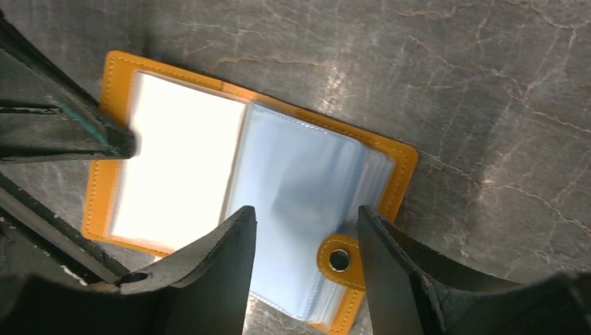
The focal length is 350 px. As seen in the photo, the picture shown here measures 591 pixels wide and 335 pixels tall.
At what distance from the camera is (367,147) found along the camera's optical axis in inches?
5.85

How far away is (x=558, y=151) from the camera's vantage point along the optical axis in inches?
4.95

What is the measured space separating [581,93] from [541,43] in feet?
0.076

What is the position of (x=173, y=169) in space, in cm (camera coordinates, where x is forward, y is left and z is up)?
(18.5, 6.4, -0.1)

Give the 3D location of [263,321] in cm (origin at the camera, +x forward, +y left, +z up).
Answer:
(19.7, 1.8, -8.8)

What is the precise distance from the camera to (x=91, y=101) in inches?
6.87

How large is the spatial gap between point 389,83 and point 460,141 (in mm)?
38

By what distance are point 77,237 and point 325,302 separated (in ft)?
0.644

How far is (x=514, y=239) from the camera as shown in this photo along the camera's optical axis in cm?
13.7

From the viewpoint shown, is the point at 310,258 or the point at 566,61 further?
the point at 310,258

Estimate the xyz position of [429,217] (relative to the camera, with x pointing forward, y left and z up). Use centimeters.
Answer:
(14.9, -5.9, -2.2)

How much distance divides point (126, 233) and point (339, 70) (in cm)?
14.3

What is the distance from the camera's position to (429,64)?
13.9cm

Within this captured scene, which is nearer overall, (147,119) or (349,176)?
(349,176)

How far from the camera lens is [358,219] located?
0.146m

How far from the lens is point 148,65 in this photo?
0.174m

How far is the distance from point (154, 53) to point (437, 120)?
6.01 inches

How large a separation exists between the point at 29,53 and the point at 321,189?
0.143 meters

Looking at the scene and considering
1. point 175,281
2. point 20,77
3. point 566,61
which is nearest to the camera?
point 175,281

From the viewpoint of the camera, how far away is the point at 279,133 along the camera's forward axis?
0.157m

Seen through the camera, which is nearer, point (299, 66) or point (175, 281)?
point (175, 281)

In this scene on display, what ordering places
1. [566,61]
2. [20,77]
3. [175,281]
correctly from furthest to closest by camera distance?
[20,77], [566,61], [175,281]

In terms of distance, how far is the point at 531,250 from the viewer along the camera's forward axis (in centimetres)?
13.5
